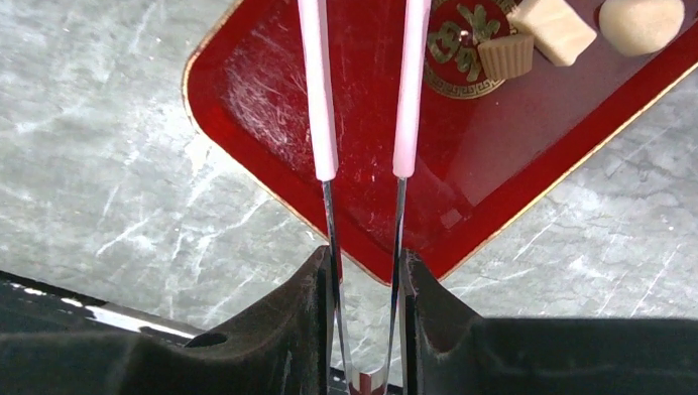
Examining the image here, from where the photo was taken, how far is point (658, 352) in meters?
0.031

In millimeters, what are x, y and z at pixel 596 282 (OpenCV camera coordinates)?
(157, 54, 264)

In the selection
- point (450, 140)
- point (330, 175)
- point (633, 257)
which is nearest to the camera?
point (330, 175)

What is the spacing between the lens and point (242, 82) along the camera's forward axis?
0.221 metres

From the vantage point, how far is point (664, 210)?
0.243 meters

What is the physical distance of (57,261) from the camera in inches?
10.51

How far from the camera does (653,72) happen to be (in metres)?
0.205

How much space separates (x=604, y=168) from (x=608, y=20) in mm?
80

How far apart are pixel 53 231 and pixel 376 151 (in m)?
0.187

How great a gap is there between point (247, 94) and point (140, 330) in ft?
0.552

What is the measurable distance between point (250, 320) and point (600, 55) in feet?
0.698

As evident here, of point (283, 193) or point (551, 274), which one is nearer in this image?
point (283, 193)

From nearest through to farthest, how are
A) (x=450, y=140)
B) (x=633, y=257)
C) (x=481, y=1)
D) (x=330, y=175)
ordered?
(x=330, y=175) → (x=481, y=1) → (x=450, y=140) → (x=633, y=257)

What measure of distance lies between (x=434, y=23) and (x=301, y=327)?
168 mm

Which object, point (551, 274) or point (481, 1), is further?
point (551, 274)

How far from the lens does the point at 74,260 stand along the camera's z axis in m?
0.267

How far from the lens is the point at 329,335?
135mm

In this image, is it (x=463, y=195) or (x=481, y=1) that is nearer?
(x=481, y=1)

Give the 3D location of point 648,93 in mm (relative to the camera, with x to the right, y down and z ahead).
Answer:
(146, -51, 201)

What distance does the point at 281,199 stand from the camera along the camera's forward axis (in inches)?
8.81

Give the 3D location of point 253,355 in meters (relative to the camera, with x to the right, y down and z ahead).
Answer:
(-0.013, 0.022, 0.062)

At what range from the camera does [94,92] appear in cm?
22.7

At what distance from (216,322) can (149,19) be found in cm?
17.7
